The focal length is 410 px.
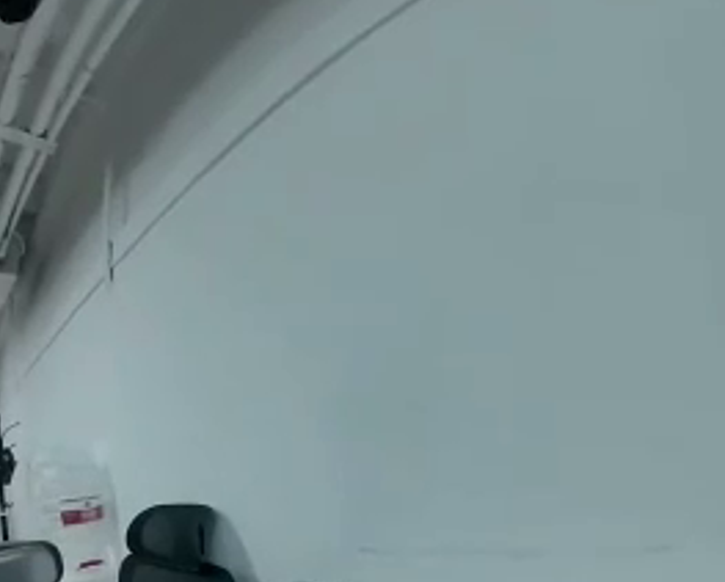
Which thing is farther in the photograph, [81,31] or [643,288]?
[81,31]

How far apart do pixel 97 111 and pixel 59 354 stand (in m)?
1.455

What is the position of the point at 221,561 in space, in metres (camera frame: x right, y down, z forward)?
(-0.360, 0.688, 0.887)

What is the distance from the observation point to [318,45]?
1.005 metres

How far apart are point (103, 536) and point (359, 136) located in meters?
1.650

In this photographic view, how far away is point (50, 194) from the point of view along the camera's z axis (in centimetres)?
268.5

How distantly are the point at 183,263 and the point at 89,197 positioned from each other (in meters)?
1.248

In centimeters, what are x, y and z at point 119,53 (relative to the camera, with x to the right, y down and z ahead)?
(-127.9, -136.8, 201.3)

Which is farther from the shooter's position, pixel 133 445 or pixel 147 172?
pixel 147 172

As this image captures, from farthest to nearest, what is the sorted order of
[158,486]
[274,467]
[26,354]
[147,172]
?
[26,354] → [147,172] → [158,486] → [274,467]

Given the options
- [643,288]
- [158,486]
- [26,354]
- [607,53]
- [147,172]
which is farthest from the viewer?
[26,354]

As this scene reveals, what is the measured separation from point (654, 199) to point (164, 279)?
4.205 ft

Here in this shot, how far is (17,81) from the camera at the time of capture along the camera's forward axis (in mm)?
1220

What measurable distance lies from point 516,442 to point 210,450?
78.0 centimetres

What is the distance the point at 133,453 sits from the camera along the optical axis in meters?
1.265

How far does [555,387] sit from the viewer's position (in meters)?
0.541

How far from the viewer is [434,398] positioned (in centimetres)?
64.7

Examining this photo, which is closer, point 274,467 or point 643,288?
point 643,288

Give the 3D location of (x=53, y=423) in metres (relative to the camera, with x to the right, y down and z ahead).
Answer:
(-1.833, 0.717, 1.999)

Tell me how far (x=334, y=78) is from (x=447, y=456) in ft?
2.725

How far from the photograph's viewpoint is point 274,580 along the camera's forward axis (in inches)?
30.26

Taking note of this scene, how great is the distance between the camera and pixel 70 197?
2257mm

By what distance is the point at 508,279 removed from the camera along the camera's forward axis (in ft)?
2.019
